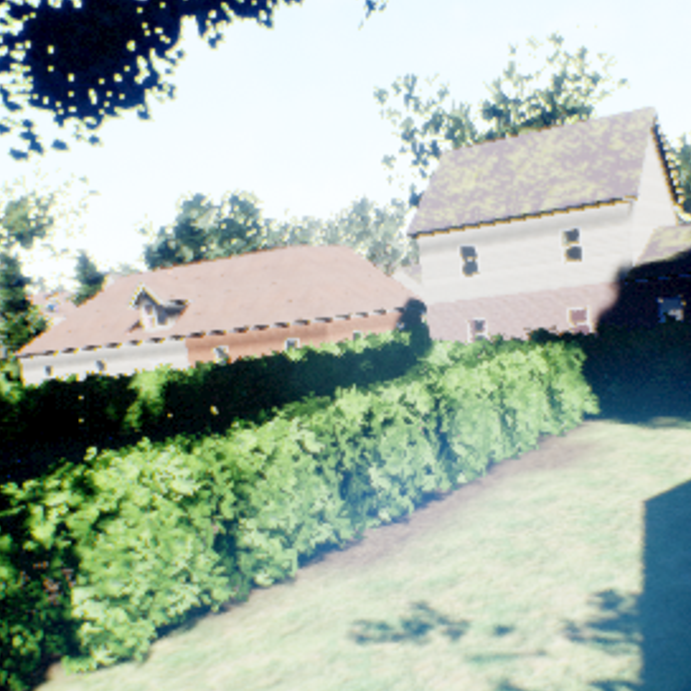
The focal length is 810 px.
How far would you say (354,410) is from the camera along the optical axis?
13.5 meters

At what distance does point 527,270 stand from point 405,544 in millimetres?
26313

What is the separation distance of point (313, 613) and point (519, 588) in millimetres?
2611

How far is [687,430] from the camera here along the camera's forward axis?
18.0m

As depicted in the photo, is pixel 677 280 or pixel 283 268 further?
pixel 283 268

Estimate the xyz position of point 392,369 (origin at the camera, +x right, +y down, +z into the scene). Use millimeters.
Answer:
(1633, 863, 26335)

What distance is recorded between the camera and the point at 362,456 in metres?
14.7

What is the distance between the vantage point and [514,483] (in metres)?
15.3

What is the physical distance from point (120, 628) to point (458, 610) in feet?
12.7

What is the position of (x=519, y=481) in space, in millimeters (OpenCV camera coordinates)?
(3447, 2690, 15470)

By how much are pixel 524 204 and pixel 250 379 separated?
15.4m

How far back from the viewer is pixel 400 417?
547 inches

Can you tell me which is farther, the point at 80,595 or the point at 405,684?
the point at 80,595

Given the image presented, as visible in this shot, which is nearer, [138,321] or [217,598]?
[217,598]

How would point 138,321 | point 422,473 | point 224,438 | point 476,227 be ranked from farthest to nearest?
1. point 138,321
2. point 476,227
3. point 422,473
4. point 224,438

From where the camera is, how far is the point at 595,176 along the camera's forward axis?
35920mm

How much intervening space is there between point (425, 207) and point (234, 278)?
48.5 ft

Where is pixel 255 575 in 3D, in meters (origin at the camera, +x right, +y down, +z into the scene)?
(-1.21, 3.23, 11.28)

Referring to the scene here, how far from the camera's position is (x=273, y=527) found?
11.3 meters

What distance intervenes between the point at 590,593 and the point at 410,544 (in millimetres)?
3613

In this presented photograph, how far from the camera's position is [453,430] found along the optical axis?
15.5 meters

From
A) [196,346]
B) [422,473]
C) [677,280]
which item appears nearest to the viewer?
[422,473]

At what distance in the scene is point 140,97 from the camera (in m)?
16.7
